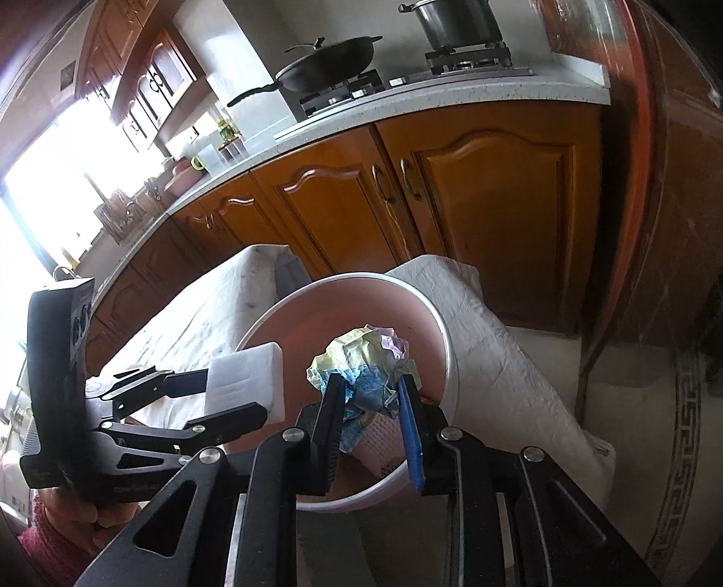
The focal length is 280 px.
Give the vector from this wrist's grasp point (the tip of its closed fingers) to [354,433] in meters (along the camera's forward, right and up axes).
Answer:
(0.000, -0.007, -0.025)

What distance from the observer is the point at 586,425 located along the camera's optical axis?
1.809 feet

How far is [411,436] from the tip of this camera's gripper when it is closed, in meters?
0.051

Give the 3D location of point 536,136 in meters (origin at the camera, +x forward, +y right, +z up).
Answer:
(0.358, 0.303, 0.311)

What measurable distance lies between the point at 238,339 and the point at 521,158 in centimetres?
56.1

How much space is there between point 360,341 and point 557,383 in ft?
2.669

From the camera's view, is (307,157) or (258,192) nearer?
(307,157)

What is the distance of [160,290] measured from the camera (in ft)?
4.143

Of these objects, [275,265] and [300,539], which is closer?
[300,539]

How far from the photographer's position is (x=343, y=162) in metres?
0.600

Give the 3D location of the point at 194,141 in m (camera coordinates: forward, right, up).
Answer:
(1.429, -1.232, 1.203)

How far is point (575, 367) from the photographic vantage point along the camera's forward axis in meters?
0.674

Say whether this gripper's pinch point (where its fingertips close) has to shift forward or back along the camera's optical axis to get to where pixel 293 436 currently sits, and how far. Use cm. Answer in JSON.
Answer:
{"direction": "back", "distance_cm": 5.4}

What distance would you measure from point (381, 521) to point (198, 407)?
0.852 ft

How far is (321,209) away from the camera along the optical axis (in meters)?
0.771

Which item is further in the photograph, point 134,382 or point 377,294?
point 377,294

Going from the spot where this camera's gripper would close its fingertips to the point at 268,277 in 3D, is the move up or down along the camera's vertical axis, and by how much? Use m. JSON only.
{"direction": "up", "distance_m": 0.088}

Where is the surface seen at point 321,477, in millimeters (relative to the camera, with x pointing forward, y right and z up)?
(67, -12, -47)

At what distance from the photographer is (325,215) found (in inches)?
30.89

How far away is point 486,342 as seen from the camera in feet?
1.344

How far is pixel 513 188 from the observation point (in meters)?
0.473

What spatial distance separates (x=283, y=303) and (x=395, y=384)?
176 millimetres

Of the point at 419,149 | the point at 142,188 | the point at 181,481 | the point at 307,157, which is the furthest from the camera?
the point at 142,188

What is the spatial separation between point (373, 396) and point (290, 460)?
0.065 metres

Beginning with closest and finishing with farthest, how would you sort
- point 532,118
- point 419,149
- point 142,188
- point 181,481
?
point 181,481 < point 532,118 < point 419,149 < point 142,188

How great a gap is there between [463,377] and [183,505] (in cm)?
39.8

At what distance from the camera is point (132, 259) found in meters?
1.114
